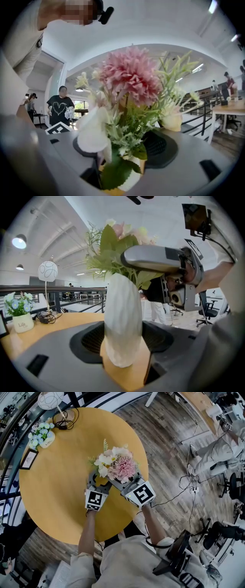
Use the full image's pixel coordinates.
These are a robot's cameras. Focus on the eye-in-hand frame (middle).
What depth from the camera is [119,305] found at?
2.69 inches

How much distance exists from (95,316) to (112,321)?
1.235ft

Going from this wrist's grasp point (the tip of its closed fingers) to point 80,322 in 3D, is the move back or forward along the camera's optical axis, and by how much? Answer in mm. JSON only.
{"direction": "forward", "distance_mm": 163}

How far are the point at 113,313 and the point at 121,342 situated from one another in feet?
0.144

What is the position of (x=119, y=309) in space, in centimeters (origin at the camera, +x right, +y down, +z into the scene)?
(-0.3, 1.9, 6.8)

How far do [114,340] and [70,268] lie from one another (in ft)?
21.772

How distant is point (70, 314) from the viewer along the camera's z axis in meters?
0.332

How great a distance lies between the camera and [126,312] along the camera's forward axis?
2.65 inches

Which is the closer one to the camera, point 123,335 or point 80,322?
point 123,335

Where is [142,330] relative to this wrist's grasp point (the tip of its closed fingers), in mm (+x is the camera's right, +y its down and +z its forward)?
(22, 3, -33)

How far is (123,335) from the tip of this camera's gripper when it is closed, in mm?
46

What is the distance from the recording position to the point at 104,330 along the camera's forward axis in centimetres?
7.5

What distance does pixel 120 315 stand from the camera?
0.220 ft

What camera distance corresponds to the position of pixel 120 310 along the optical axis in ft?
0.222

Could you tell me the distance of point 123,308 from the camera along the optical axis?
6.8 centimetres

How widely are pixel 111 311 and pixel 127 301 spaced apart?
23 millimetres

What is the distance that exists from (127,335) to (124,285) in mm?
66

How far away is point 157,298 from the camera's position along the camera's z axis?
0.139m

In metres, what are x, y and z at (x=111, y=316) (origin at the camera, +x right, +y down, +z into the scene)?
(-0.013, 0.029, 0.068)

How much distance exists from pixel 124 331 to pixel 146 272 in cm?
8.5

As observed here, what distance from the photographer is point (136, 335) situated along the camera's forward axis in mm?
69

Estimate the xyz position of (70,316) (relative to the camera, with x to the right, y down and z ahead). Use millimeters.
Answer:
(-369, 160, 311)
